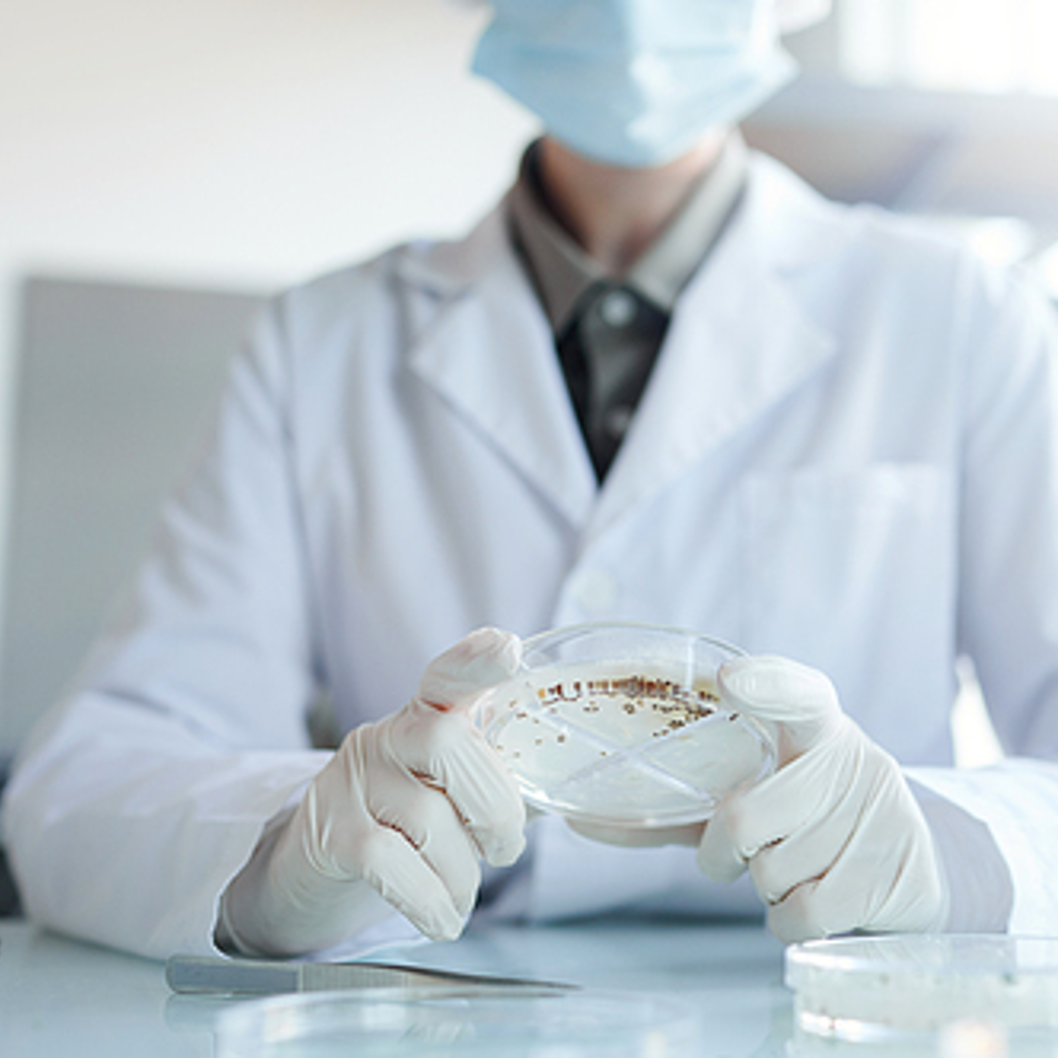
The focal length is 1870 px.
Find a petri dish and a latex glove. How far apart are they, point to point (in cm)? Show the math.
Petri dish: at (973, 986), depth ≈ 47.5 cm
Latex glove: at (390, 820), depth ≈ 58.0 cm
Difference across the image ≈ 16.5 cm
Depth difference = 58.0 - 47.5 = 10.5 cm
Straight-line distance = √(difference across the image² + depth difference²) = √(16.5² + 10.5²) = 19.6 cm
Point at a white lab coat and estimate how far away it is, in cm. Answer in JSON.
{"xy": [715, 514], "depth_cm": 84.3}
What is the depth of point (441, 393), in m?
0.887
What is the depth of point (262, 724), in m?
0.855
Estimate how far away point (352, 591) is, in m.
0.870
